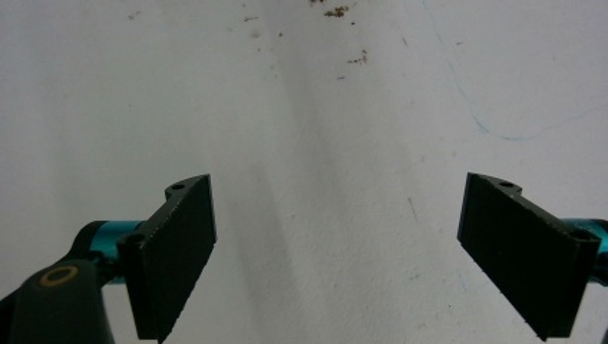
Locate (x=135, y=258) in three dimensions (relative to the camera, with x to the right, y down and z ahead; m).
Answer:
(-0.033, 0.017, 0.062)

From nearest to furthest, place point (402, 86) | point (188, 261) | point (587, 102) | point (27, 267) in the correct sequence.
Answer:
point (188, 261) < point (27, 267) < point (402, 86) < point (587, 102)

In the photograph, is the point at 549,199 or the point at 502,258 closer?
the point at 502,258

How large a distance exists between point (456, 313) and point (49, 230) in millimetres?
228

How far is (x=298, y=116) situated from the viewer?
18.4 centimetres

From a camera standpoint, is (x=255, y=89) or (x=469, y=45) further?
(x=469, y=45)

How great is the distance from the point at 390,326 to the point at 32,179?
0.679 feet

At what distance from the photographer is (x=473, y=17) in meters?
0.21

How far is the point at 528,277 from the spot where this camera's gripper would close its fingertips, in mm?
62

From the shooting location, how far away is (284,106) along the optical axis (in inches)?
7.22

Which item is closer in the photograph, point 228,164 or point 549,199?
point 228,164

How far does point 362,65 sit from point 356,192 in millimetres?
80

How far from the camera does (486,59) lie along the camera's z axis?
211mm

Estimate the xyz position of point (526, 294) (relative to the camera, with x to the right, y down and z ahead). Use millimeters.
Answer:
(54, 29, 74)

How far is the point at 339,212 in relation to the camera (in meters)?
0.18

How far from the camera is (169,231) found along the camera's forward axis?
0.07 m

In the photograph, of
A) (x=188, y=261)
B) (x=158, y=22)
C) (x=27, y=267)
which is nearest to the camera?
(x=188, y=261)

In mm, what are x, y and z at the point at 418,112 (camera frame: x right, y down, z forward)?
(73, -38, 198)

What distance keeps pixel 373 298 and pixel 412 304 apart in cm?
2.4

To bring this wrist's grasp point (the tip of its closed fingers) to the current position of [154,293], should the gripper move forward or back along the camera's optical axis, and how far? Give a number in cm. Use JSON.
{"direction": "back", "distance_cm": 4.7}

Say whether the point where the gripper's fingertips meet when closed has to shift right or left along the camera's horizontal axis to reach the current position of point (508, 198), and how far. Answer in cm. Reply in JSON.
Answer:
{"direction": "right", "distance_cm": 4.4}

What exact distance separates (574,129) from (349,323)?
8.06 inches

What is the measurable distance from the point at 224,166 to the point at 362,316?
11.4 cm

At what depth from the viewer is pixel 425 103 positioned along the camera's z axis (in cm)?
19.9

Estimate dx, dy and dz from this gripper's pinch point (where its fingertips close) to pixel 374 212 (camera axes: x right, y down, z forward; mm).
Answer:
(34, 16, 72)

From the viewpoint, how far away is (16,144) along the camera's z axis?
158 millimetres

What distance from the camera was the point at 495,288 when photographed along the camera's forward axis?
7.53 inches
